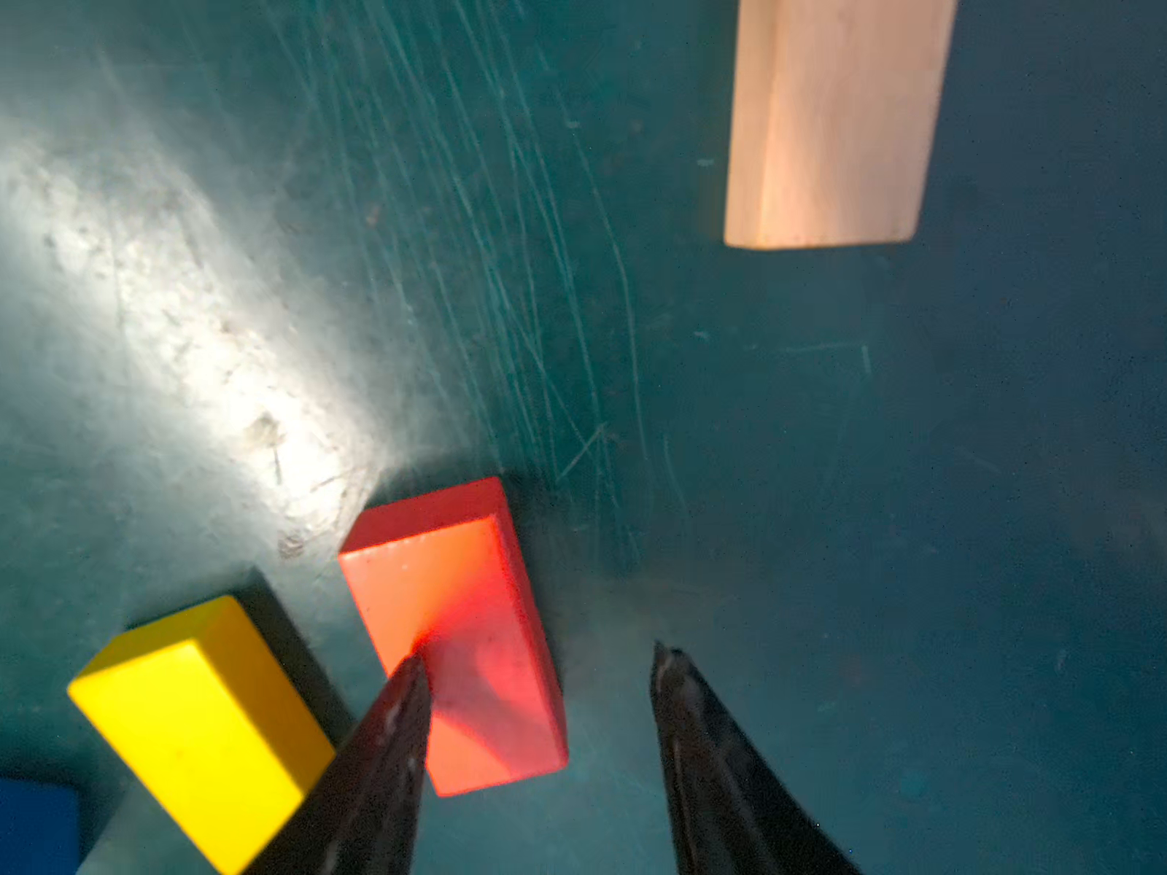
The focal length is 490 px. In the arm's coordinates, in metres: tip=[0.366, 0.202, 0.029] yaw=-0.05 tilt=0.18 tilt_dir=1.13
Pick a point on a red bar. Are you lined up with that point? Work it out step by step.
Red bar: at (455, 628)
Spot straight below the gripper: (551, 682)
Gap right in the picture ≈ -0.020 m
Gap up in the picture ≈ 0.013 m
Picture right, in the arm's axes = (cos(yaw), sin(yaw)) = (cos(-0.05), sin(-0.05)) = (0.999, -0.050)
Picture up, in the arm's axes = (-sin(yaw), cos(yaw)) = (0.050, 0.999)
Move = gap right × picture right + gap up × picture up = -0.020 × (0.999, -0.050) + 0.013 × (0.050, 0.999) = (-0.019, 0.014) m
New position = tip + move = (0.366, 0.202) + (-0.019, 0.014) = (0.347, 0.216) m
Length of the move = √((-0.019)² + 0.014²) = 0.024 m
Lined up (within 0.02 m)? 0.024 ≥ 0.02, so no
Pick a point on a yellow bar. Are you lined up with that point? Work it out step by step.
Yellow bar: at (196, 720)
Spot straight below the gripper: (551, 682)
Gap right in the picture ≈ -0.074 m
Gap up in the picture ≈ -0.008 m
Picture right, in the arm's axes = (cos(yaw), sin(yaw)) = (cos(-0.05), sin(-0.05)) = (0.999, -0.050)
Picture up, in the arm's axes = (-sin(yaw), cos(yaw)) = (0.050, 0.999)
Move = gap right × picture right + gap up × picture up = -0.074 × (0.999, -0.050) + (-0.008) × (0.050, 0.999) = (-0.074, -0.004) m
New position = tip + move = (0.366, 0.202) + (-0.074, -0.004) = (0.292, 0.198) m
Length of the move = √((-0.074)² + (-0.004)²) = 0.074 m
Lined up (within 0.02 m)? 0.074 ≥ 0.02, so no
